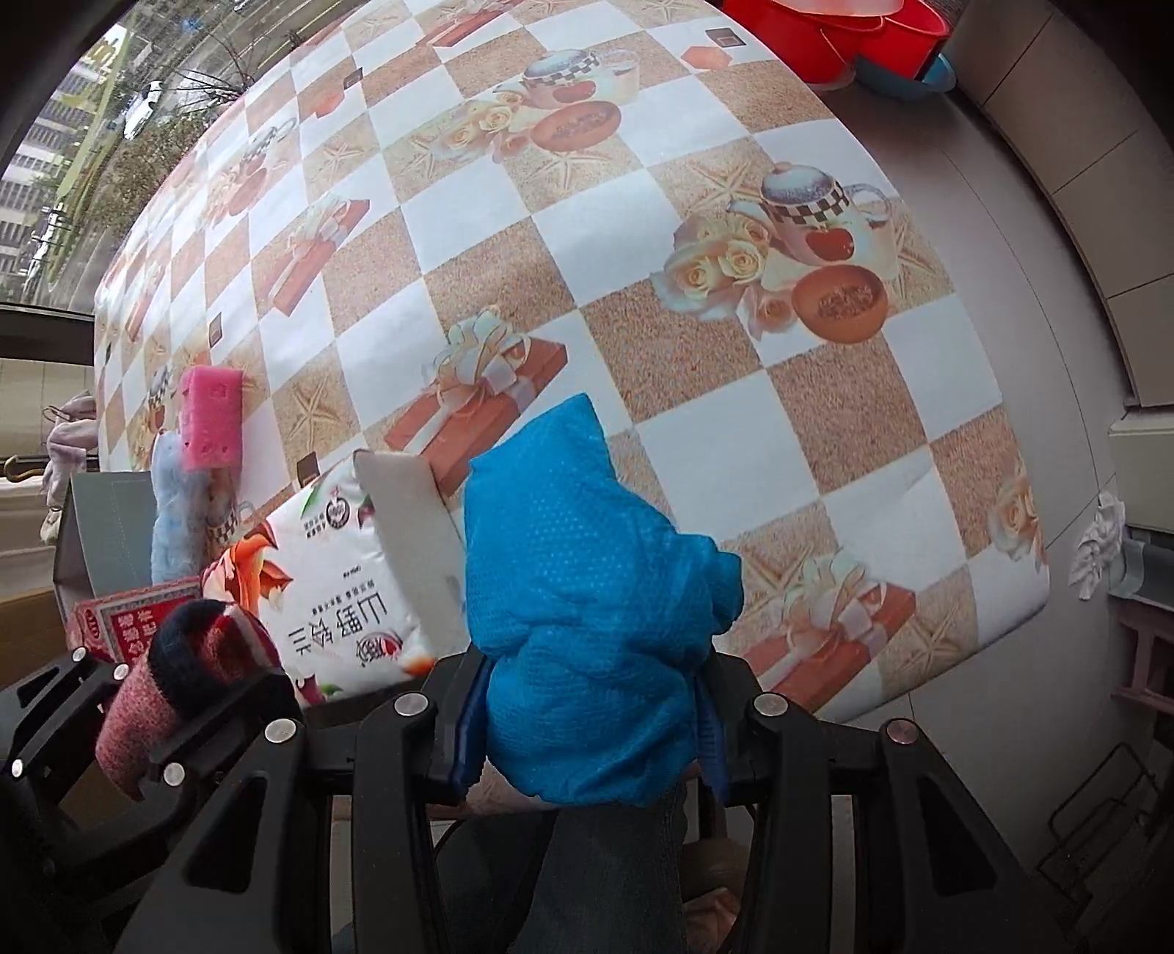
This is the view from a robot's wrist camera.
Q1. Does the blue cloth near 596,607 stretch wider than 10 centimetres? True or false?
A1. false

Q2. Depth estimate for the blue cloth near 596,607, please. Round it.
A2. 7 centimetres

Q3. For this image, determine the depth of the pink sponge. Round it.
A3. 21 centimetres

